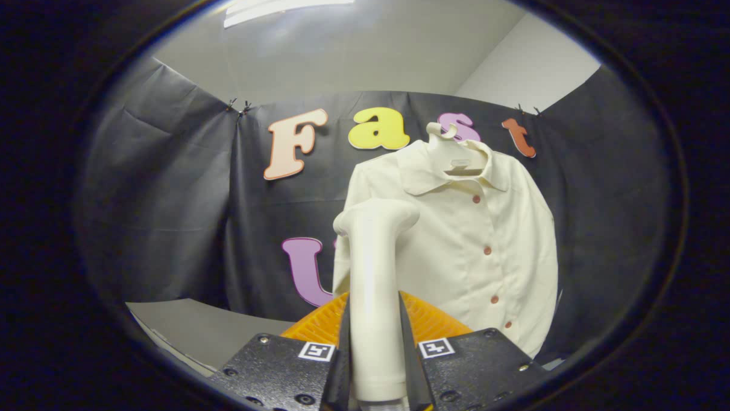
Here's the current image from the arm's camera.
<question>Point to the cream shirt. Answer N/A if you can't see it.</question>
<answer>(469, 250)</answer>
